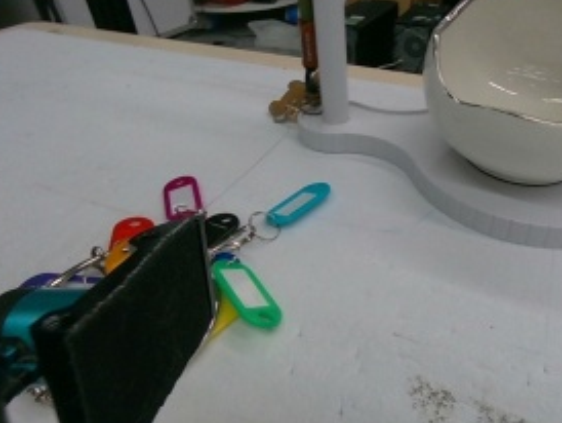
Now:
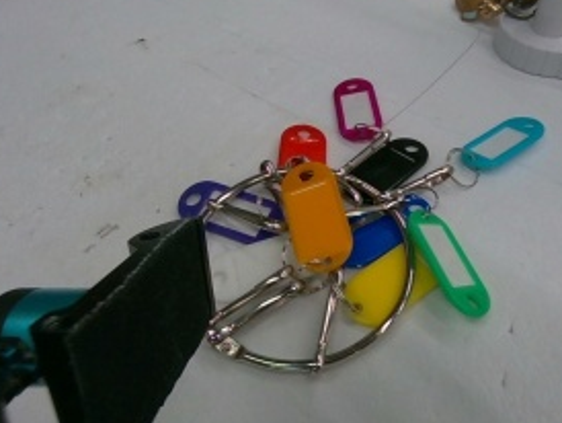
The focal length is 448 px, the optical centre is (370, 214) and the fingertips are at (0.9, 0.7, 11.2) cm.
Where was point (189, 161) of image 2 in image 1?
[28, 262]
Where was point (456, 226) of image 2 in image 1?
[258, 269]
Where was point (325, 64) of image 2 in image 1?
[158, 170]
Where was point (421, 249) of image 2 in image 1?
[222, 288]
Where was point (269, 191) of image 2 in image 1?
[97, 269]
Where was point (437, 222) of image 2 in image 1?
[240, 267]
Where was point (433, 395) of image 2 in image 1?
[234, 393]
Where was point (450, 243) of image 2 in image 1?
[250, 280]
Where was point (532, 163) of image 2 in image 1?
[324, 214]
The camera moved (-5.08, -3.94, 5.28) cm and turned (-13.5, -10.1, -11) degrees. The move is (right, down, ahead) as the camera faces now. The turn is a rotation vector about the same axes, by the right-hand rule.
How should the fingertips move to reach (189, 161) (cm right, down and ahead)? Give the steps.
Match in image 1: (28, 262)
Lens distortion: small
Corrected for the turn = (28, 262) rotated by (13.5, 10.1, 11) degrees = (141, 103)
Parallax in y = 103 − 161 = -58 px
Pixels from centre = 103 − 214 = -111 px
Depth = (focal length × move down − pixels from centre × move ahead) / parallax = (448 × (-3.94) − (-111) × 5.28) / (-58) = (-1765.12 − (-586.08)) / (-58) = -1179.04 / (-58) = 20.3 cm
Right of the camera = (x − centre x) × depth / focal length = (189 − 370) × 20.3 / 448 = -8.2 cm
Down from the camera = (y − centre y) × depth / focal length = (161 − 214) × 20.3 / 448 = -2.4 cm
Offset = (right, down, depth) − fingertips = (-8.2, -2.4, 20.3) − (0.9, 0.7, 11.2) = (-9.1, -3.1, 9.1) cm
Would the fingertips close on that exact spot? no
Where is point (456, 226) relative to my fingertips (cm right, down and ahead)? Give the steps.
Match in image 1: (258, 269)
Lens distortion: small
Corrected for the turn = (258, 269) rotated by (13.5, 10.1, 11) degrees = (341, 149)
Parallax in x = 341 − 456 = -115 px
Pixels from centre = 341 − 370 = -29 px
Depth = (focal length × move right − pixels from centre × move ahead) / parallax = (448 × (-5.08) − (-29) × 5.28) / (-115) = (-2275.84 − (-153.12)) / (-115) = -2122.72 / (-115) = 18.5 cm
Right of the camera = (x − centre x) × depth / focal length = (456 − 370) × 18.5 / 448 = 3.6 cm
Down from the camera = (y − centre y) × depth / focal length = (226 − 214) × 18.5 / 448 = 0.5 cm
Offset = (right, down, depth) − fingertips = (3.6, 0.5, 18.5) − (0.9, 0.7, 11.2) = (2.7, -0.2, 7.3) cm
Would the fingertips close on that exact spot? no
